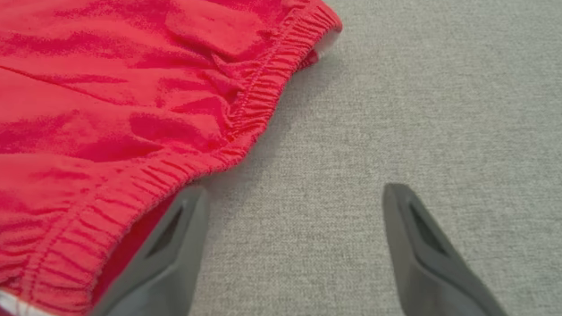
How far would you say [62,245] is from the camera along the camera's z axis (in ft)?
0.44

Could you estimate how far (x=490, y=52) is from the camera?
25.0 cm

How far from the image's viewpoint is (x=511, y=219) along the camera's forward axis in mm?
174

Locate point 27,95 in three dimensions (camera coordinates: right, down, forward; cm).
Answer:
(-11.5, -2.8, 19.8)

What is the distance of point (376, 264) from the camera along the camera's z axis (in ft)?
0.53

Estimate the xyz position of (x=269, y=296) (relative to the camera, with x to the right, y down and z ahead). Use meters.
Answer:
(-0.004, 0.049, 0.156)

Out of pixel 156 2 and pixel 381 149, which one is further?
pixel 156 2

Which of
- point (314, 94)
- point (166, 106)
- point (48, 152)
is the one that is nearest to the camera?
point (48, 152)

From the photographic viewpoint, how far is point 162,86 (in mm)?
209

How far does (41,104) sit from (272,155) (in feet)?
0.34

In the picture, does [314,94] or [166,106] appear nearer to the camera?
[166,106]

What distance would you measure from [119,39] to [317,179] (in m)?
0.13

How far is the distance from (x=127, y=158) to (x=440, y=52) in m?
0.18

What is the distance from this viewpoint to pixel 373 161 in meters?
0.19

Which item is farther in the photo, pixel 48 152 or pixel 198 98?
pixel 198 98

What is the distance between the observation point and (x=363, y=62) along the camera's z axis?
243 millimetres

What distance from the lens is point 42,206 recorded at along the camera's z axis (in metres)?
0.14

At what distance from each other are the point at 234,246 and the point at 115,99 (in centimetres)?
8.8

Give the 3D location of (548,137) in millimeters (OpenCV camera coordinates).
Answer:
(124, -9, 203)

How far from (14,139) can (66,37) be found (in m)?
0.07

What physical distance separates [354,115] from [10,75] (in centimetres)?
16.9

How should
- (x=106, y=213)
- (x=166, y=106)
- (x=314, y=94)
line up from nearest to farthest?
(x=106, y=213) → (x=166, y=106) → (x=314, y=94)

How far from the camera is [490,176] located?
18.8 centimetres
